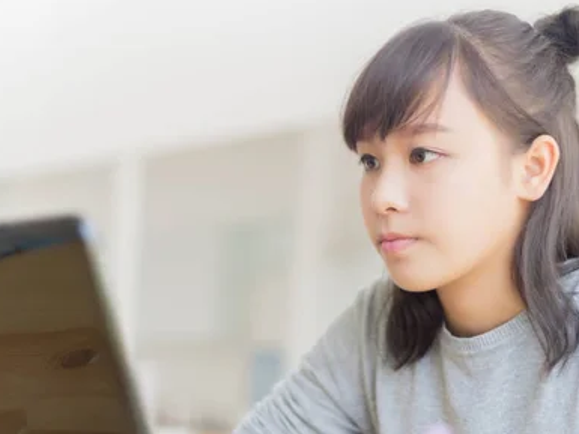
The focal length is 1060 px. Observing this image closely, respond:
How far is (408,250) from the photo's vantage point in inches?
47.0

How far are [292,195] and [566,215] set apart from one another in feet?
15.7

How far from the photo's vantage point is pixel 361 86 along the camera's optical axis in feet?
4.01

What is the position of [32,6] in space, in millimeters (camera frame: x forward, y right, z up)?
(3448, -823, 674)

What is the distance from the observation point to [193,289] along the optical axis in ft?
21.4

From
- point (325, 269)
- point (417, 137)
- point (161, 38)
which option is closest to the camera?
point (417, 137)

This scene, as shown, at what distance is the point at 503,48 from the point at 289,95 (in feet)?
13.3

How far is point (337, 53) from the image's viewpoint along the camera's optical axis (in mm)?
4778

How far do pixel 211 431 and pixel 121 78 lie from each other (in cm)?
213

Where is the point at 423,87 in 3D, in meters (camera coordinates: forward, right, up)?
(1.19, 0.15, 0.15)

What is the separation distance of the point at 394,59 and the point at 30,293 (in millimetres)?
676

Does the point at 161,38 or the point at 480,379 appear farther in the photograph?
the point at 161,38

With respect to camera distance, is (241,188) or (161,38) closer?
(161,38)

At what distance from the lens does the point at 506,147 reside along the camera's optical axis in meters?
1.24

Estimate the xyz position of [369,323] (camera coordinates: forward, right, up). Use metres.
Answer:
(1.49, 0.11, -0.15)

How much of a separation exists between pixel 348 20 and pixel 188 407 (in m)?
2.85

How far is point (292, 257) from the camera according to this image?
5985 millimetres

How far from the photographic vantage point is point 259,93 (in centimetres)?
531

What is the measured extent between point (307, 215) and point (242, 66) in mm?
1206

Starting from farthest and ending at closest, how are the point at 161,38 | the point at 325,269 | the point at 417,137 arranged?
the point at 325,269, the point at 161,38, the point at 417,137

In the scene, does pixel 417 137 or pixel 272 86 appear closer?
pixel 417 137

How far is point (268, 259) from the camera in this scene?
6233 mm

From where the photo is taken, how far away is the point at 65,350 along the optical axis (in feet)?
2.06
